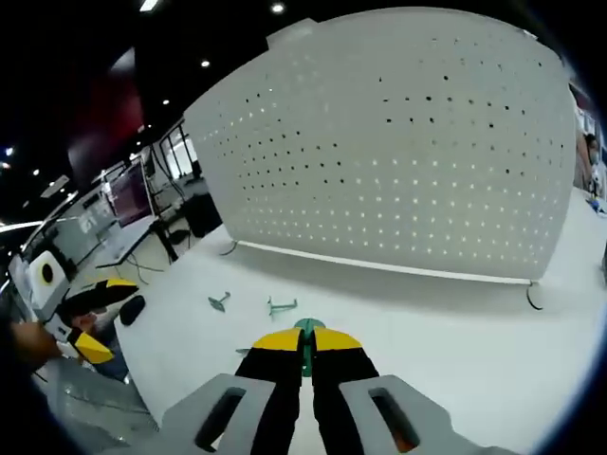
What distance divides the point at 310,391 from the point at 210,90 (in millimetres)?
500

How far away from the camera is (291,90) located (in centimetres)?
22.1

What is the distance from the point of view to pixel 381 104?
0.18 meters

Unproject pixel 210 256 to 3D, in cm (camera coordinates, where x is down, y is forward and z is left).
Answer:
(5.9, 49.7, 26.1)

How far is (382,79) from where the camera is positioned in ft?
0.54

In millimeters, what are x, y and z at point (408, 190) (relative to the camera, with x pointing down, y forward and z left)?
(-57, 228, -130)

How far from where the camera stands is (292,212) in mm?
354

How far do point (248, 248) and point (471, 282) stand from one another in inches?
18.72

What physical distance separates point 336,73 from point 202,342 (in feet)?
1.42

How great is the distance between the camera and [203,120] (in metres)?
0.33

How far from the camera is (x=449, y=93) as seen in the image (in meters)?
0.13

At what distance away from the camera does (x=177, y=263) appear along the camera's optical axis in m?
0.51

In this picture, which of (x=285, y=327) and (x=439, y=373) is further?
(x=285, y=327)

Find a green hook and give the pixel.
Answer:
(305, 329)

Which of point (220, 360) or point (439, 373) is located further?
point (220, 360)

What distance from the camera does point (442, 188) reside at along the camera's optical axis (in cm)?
20.1

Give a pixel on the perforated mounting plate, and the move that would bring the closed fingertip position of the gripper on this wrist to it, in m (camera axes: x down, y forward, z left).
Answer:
[407, 162], offset (-0.143, 0.082, -0.110)

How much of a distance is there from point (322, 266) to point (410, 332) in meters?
0.20

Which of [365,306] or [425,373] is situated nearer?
[425,373]
